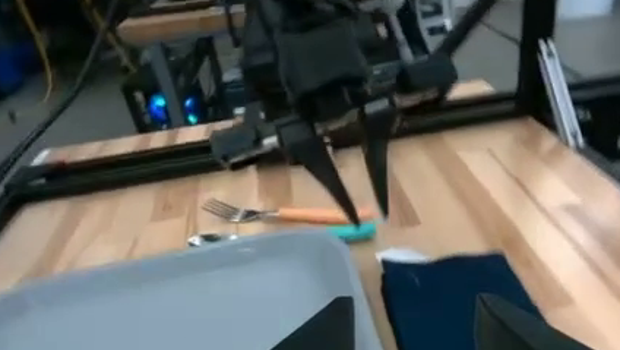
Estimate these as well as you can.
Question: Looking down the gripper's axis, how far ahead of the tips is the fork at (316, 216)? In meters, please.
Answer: 0.408

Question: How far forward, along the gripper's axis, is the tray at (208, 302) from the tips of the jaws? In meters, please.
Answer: 0.292

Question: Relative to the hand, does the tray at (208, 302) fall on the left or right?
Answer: left

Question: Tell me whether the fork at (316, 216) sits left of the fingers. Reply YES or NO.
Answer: YES

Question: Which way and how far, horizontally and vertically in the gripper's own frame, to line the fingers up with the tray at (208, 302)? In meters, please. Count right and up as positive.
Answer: [-0.166, -0.152]

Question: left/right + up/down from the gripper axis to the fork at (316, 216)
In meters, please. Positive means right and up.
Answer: [-0.078, -0.106]

